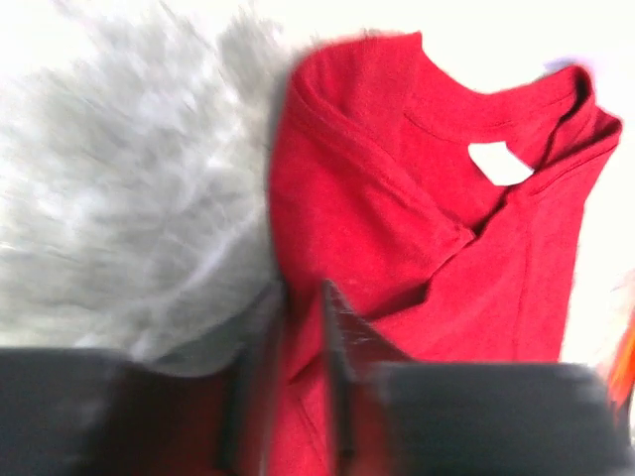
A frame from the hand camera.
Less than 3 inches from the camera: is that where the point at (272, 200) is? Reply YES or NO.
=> NO
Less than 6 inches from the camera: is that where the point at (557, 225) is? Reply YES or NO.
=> NO
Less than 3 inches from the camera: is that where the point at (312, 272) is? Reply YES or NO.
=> NO
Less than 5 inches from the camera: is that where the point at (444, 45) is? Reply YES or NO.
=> NO
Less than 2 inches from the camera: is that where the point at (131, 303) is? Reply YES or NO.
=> NO
